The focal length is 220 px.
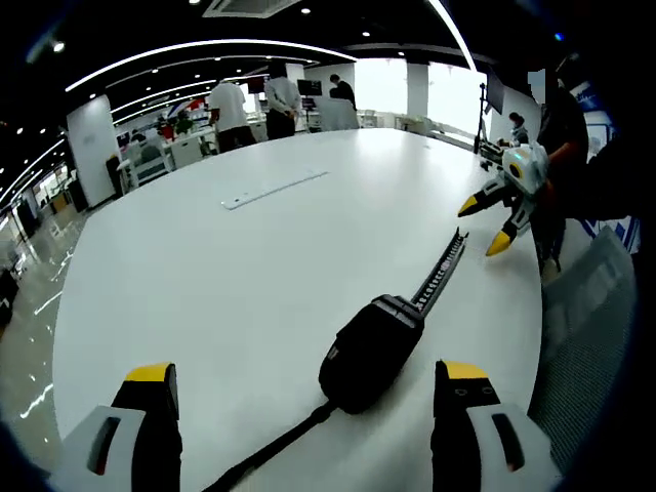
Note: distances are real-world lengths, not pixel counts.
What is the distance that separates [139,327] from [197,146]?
3082 millimetres

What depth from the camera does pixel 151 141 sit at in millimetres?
1786

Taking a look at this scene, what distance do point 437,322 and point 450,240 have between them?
0.197m

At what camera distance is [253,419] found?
0.453 feet

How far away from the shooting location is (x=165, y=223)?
38.9 cm

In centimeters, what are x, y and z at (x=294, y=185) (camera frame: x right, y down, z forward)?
(-5.7, -19.0, 52.5)

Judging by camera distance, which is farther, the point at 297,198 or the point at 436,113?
the point at 436,113

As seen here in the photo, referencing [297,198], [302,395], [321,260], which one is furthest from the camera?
[297,198]

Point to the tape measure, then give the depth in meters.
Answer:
(371, 350), 0.120 meters

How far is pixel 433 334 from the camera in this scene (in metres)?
0.201

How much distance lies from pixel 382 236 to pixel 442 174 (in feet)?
1.935

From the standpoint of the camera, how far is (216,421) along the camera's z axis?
0.131 metres

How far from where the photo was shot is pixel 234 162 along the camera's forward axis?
757 millimetres

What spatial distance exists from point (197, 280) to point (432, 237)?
37.8 cm

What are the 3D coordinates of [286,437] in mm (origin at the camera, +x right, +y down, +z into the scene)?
(-24, 137, 127)

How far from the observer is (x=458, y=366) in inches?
3.26

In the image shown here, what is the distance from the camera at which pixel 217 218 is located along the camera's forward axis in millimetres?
391

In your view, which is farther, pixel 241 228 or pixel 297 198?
pixel 297 198
